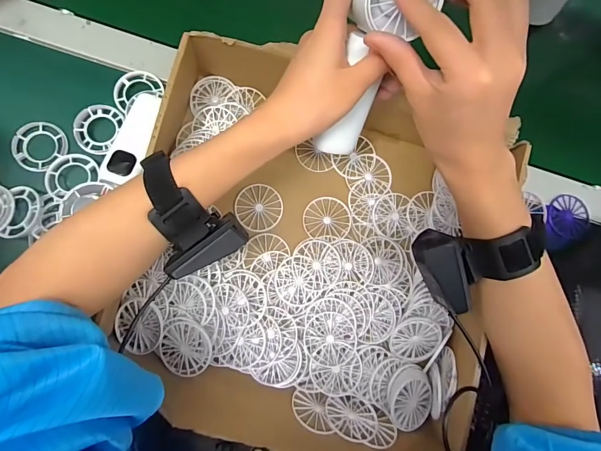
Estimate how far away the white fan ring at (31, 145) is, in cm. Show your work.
Edge pixels: (10, 147), (68, 147)
Physical size ≈ 6.0 cm
Size in pixels = 68 - 10 = 58 px
Focal length ≈ 370 px
Depth = focal length · physical size / size in pixels = 370 · 6.0 / 58 = 38.3 cm
